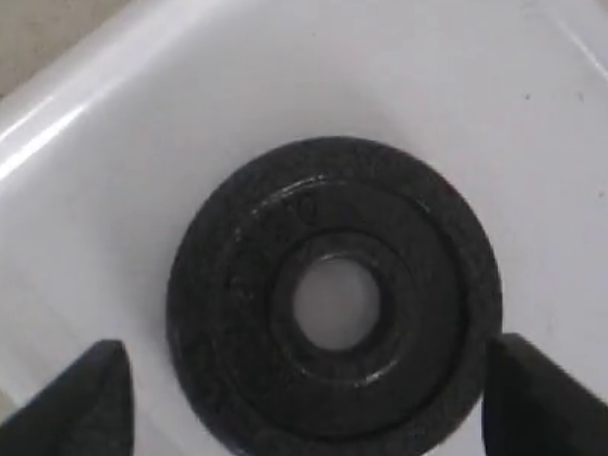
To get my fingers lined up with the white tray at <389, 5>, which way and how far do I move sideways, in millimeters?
25 mm to the right to line up with the white tray at <389, 5>.
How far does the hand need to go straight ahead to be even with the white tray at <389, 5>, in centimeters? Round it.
About 13 cm along the axis.
